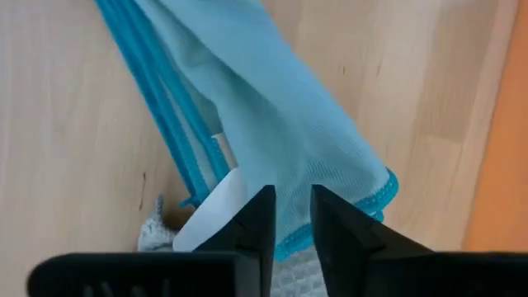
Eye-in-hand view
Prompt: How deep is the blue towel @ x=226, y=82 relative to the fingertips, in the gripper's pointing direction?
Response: 1.6in

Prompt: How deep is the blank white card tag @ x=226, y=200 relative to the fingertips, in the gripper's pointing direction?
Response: 0.8in

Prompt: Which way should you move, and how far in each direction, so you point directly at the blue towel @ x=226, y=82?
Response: left by 1.2in, up by 1.6in

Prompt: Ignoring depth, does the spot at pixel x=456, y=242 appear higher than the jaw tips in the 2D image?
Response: no

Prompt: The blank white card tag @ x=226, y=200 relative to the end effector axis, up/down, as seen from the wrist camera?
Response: down by 0.5in

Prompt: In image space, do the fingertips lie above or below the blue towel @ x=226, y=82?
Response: below

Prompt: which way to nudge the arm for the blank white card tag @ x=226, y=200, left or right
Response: left

